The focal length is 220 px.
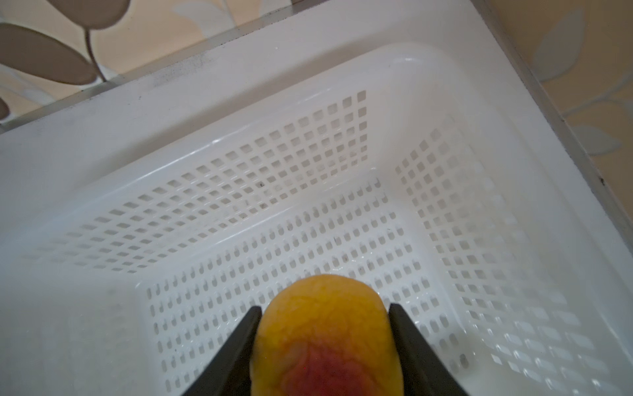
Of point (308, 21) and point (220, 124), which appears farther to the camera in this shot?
point (308, 21)

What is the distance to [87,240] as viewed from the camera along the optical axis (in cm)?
15.5

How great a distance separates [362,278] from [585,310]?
13.4 centimetres

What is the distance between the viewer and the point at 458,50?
243 mm

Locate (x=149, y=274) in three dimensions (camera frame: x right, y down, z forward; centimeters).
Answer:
(-17.3, 7.6, 21.7)

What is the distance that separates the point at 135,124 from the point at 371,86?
0.959 ft

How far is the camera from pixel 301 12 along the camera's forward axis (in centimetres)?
28.7

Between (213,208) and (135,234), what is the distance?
5.8 centimetres

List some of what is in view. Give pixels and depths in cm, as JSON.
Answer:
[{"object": "basket", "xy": [240, 191], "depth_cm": 18.1}]

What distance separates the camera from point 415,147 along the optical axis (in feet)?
0.570

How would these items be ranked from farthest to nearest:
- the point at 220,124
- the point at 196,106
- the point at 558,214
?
the point at 196,106, the point at 220,124, the point at 558,214

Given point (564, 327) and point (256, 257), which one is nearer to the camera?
point (564, 327)

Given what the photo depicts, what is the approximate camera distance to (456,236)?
6.55 inches

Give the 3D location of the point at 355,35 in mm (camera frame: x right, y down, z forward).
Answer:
(37, -178, 269)

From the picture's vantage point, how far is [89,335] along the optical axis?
0.584 ft

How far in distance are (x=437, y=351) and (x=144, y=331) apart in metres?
0.266

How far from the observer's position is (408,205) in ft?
0.677

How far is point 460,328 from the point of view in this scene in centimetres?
18.7
